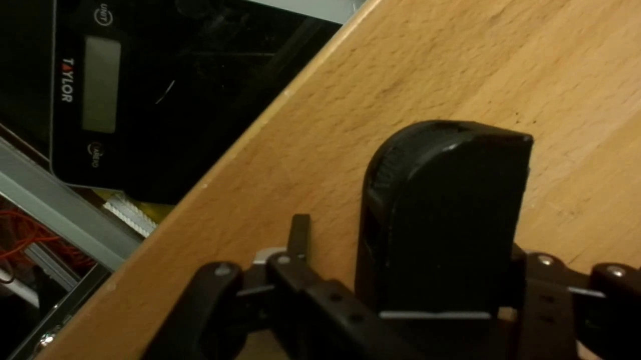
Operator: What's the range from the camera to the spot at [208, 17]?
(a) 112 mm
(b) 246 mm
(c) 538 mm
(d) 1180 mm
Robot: b
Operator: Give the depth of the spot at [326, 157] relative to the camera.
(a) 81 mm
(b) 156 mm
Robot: b
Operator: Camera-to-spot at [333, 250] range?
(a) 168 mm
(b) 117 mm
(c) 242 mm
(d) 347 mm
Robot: a
